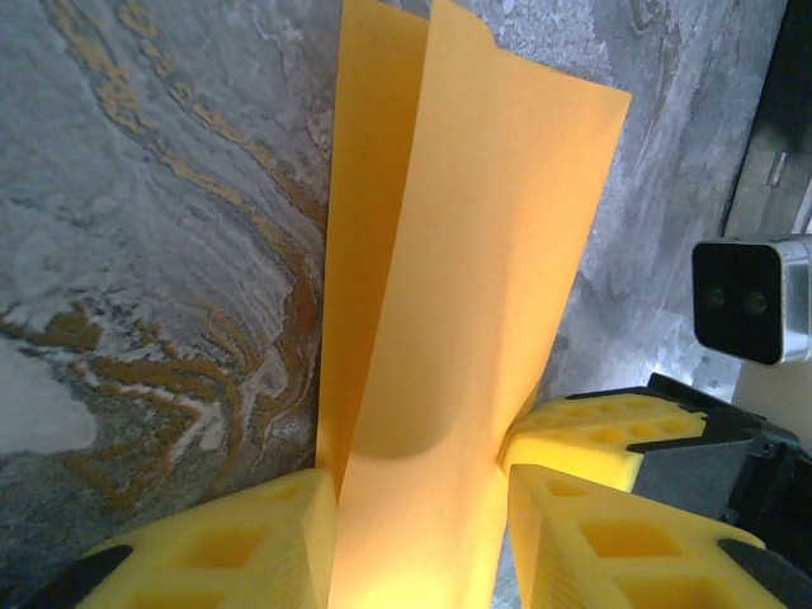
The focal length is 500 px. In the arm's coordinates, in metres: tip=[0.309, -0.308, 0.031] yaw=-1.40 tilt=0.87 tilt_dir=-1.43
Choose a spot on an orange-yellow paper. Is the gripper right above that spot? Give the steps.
Orange-yellow paper: at (472, 152)
Spot straight below the gripper: (361, 454)
Error right in the image ≈ 0.031 m
Error up in the image ≈ 0.056 m
Image right, in the arm's axes = (cos(yaw), sin(yaw)) = (cos(-1.40), sin(-1.40)) = (0.170, -0.985)
Image up, in the arm's axes = (-sin(yaw), cos(yaw)) = (0.985, 0.170)
Move = error right × image right + error up × image up = 0.031 × (0.170, -0.985) + 0.056 × (0.985, 0.170) = (0.060, -0.021) m
Goal = tip + move = (0.309, -0.308) + (0.060, -0.021) = (0.369, -0.329) m
Distance to move = √(0.060² + (-0.021)²) = 0.064 m
Lined up (within 0.02 m)? 0.064 ≥ 0.02, so no
